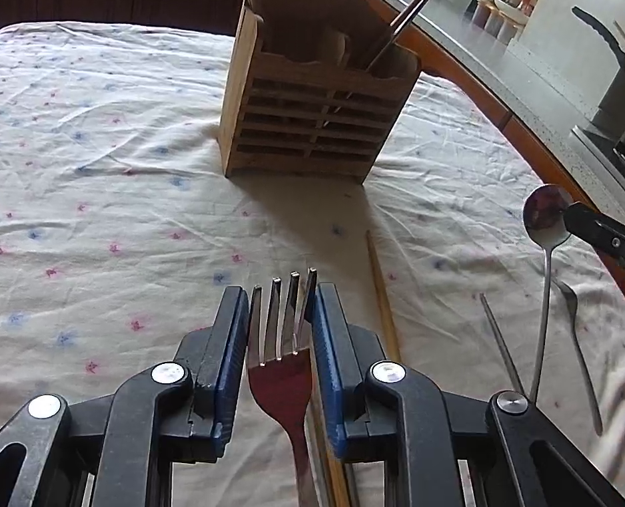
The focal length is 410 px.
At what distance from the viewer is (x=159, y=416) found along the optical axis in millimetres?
67

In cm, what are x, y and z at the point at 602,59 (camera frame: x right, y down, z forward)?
(72.2, -42.7, 73.0)

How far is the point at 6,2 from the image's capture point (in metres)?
0.91

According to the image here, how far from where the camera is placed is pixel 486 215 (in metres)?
0.44

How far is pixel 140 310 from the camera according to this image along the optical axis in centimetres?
23.9

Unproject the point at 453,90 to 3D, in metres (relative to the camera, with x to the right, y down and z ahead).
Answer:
(0.264, -0.289, 0.680)

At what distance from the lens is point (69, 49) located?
1.305ft

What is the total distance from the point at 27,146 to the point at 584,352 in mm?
561

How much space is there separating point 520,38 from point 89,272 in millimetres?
1207

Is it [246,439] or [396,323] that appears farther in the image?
[396,323]

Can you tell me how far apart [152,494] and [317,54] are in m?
0.34

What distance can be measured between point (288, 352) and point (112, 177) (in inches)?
9.77

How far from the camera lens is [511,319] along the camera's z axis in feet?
1.14

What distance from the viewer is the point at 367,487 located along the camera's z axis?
21.4 cm

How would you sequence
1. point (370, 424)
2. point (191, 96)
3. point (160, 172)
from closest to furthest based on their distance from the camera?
1. point (370, 424)
2. point (160, 172)
3. point (191, 96)

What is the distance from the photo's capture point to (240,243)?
0.30 m

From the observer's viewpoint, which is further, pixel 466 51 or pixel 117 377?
pixel 466 51

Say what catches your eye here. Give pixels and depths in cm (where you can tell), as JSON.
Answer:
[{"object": "cloth-covered table", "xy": [42, 168], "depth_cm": 27.6}, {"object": "slatted wooden caddy", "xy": [316, 115], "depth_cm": 32.3}, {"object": "chopsticks", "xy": [406, 18], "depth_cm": 32.6}, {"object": "steel fork", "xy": [289, 381]}]
